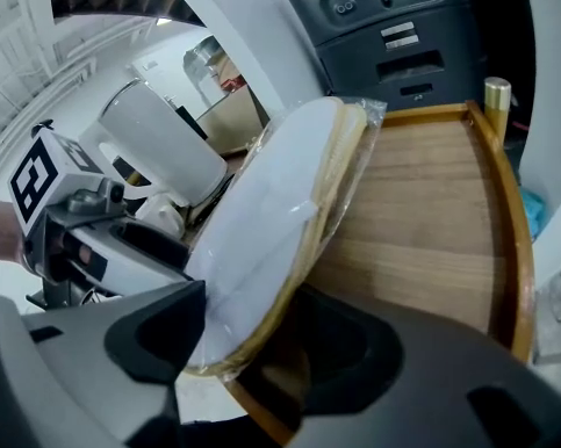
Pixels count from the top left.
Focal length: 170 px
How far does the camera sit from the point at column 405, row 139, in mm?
145 mm

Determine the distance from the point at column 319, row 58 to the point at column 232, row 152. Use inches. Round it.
19 in

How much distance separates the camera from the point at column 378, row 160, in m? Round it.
0.15 m

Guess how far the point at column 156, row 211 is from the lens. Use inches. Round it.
9 in

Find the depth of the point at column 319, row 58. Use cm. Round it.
45 cm

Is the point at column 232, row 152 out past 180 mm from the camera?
Yes

